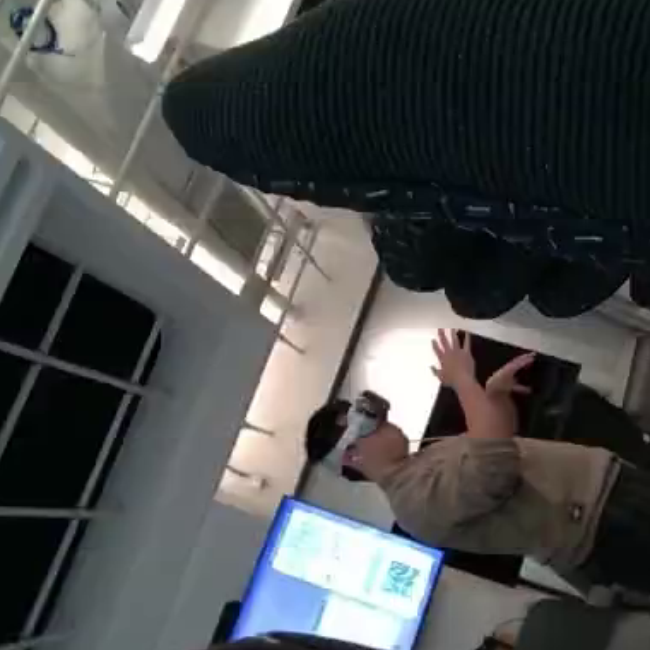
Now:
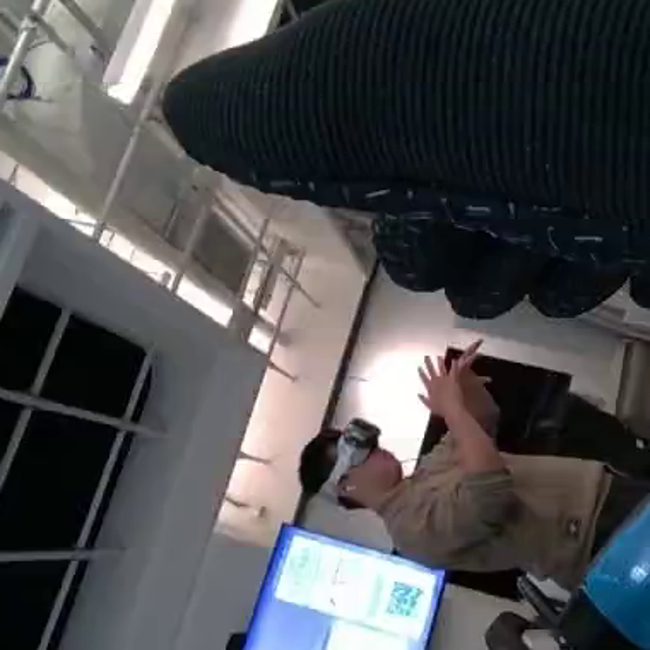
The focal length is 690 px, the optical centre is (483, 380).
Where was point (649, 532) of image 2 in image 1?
moved
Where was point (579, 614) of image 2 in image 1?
moved
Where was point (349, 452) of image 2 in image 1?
[359, 422]
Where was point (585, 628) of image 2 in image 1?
moved
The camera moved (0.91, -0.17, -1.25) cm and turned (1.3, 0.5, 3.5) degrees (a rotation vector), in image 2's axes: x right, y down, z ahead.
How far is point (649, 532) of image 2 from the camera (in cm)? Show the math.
In image 1: it moved, so can't triangulate
Estimated depth ≈ 21.2 cm
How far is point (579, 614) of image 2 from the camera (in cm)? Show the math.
In image 1: it moved, so can't triangulate
Estimated depth ≈ 22.0 cm
